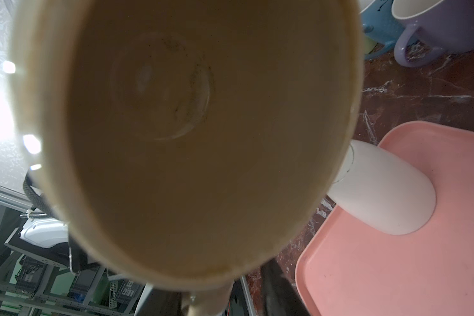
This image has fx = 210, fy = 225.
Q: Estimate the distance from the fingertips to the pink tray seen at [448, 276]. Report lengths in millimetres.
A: 240 millimetres
